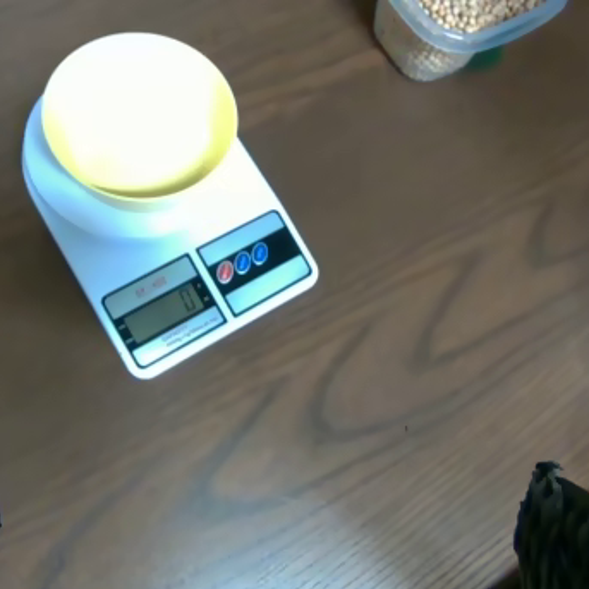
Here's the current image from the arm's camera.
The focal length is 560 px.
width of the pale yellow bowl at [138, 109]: 11.1cm.
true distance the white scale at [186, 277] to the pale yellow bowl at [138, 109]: 12.0cm.
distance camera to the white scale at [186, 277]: 38.2cm.
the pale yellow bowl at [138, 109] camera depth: 38.2cm.
